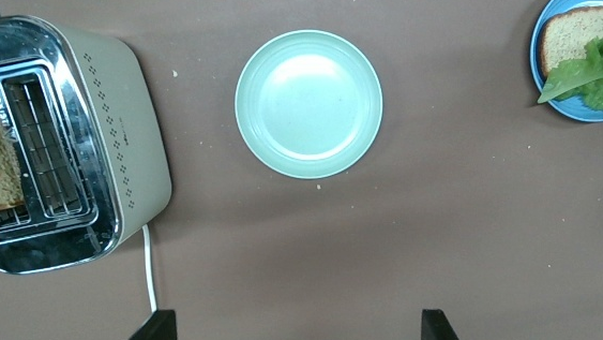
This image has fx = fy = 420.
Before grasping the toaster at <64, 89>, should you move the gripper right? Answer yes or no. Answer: No
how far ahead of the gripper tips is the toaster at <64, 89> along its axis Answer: 23.7 cm
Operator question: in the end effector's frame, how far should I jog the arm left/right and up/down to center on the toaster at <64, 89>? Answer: Left 23.9 cm, up 11.0 cm
